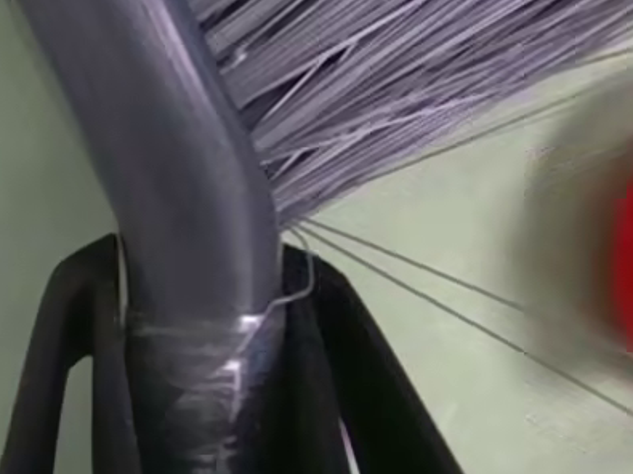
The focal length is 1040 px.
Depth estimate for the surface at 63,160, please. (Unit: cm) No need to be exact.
Looks like 14 cm.

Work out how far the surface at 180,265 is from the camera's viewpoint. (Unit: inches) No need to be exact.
About 4 in.

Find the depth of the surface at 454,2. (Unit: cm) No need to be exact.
Looks like 13 cm.

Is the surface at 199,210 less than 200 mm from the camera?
yes

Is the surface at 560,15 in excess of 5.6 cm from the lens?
yes

